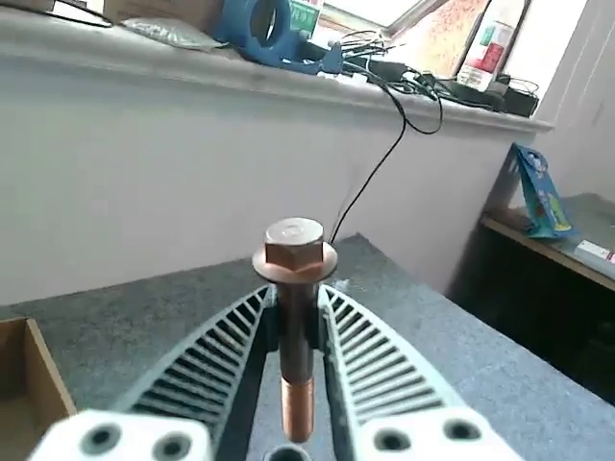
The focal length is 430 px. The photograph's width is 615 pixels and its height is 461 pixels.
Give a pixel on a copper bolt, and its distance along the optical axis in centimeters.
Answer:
(294, 318), 11.7 centimeters

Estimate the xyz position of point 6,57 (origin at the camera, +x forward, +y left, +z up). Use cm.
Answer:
(31.7, 22.2, 12.7)

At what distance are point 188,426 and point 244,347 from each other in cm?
2.8

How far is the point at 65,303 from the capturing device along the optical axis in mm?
428

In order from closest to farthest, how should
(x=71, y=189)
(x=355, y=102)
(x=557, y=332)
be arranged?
(x=71, y=189)
(x=355, y=102)
(x=557, y=332)

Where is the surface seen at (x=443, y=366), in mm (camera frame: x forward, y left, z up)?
(503, -158, -158)

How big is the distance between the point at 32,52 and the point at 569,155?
4.441 ft

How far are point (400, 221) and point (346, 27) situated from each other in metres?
0.619

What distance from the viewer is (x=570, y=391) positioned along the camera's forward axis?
514 millimetres

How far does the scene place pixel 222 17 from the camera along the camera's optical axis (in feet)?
1.415

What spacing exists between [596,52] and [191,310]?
114.0cm

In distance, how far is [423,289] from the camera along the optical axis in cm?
66.0

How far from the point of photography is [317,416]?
1.282 feet

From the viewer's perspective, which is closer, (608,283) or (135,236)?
(135,236)

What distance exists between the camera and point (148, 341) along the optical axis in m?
0.411

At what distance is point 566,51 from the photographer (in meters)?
0.944

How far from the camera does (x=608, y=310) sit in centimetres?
109.9

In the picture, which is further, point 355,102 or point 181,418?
point 355,102
